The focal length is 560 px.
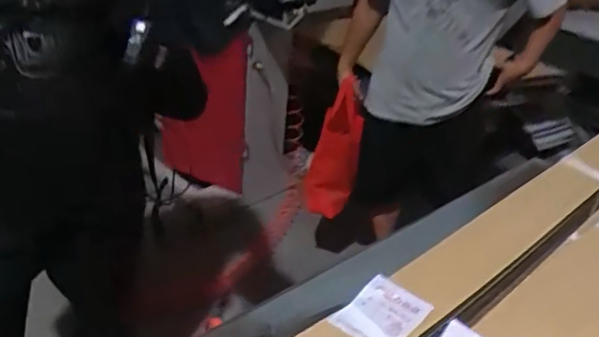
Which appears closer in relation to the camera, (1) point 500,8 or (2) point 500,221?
(2) point 500,221

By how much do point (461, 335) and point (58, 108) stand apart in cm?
73.5

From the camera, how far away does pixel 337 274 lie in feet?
2.75

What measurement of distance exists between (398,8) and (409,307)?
0.99 m

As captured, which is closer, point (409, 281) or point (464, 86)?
point (409, 281)

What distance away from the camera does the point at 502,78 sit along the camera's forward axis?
1496mm

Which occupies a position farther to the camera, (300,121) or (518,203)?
(300,121)

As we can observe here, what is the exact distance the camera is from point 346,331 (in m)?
0.57

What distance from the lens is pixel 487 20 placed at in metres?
1.44

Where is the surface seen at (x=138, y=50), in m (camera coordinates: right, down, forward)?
(-0.215, -0.159, 0.753)

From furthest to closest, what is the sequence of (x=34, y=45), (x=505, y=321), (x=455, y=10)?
(x=455, y=10) > (x=34, y=45) > (x=505, y=321)

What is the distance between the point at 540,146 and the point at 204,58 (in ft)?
6.65

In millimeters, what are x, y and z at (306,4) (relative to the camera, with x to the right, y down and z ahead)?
(17, -430, 1474)

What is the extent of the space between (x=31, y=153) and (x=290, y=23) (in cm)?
75.4

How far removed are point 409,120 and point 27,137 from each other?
958mm

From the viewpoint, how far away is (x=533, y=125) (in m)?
2.45

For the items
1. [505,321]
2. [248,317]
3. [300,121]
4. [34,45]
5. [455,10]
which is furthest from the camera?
[300,121]

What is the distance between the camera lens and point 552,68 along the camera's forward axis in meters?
2.20

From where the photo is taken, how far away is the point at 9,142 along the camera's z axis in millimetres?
1058

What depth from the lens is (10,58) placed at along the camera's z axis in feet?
3.01

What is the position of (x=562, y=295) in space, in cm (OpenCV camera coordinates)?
(31.2, 15.1, 66.7)

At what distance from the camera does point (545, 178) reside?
2.822 feet

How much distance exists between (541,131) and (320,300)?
1.99 metres
